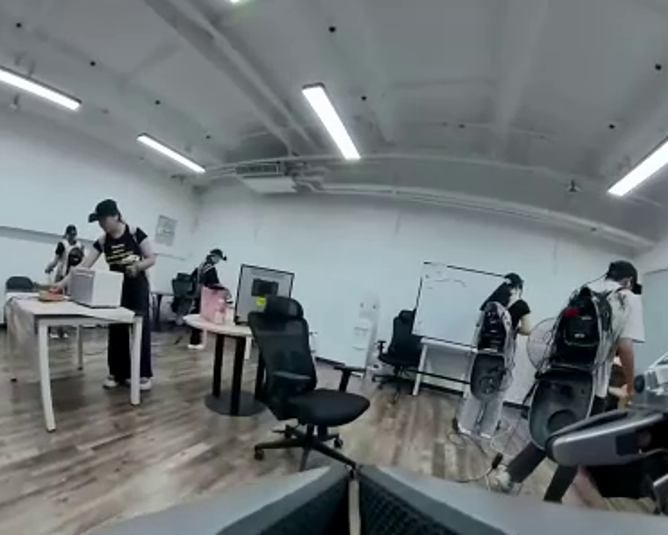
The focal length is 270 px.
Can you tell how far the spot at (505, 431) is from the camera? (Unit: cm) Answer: Approximately 219.6 cm.
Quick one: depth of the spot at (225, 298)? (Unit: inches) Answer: 79.6 in, roughly.
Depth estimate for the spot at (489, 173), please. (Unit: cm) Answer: Depth: 380.5 cm.
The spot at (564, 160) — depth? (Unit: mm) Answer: Close to 3121 mm.
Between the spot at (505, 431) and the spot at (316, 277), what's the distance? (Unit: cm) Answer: Looks like 344.3 cm.
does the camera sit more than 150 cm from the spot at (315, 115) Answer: yep
